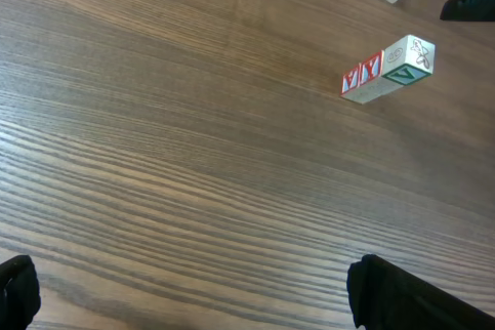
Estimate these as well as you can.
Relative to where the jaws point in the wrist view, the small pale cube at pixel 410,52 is 25 millimeters up.
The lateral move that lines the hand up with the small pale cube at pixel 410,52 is 187 millimeters to the right.
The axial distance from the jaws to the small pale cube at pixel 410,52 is 231 millimeters.
